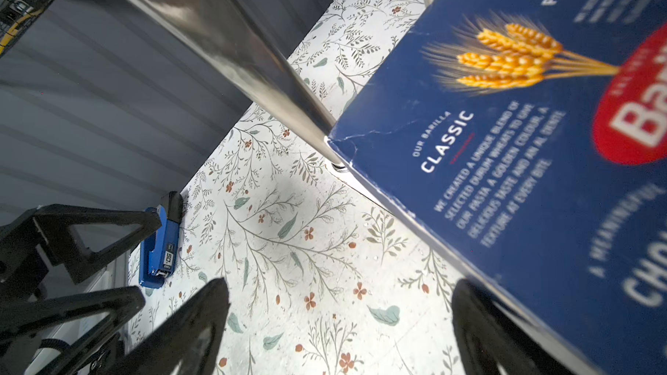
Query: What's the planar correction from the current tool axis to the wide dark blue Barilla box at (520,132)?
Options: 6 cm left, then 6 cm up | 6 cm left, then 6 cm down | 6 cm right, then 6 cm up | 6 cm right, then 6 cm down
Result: 6 cm right, then 6 cm up
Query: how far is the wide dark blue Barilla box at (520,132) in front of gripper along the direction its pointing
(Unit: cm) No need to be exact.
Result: 1 cm
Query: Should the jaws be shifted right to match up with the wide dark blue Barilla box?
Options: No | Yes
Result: Yes
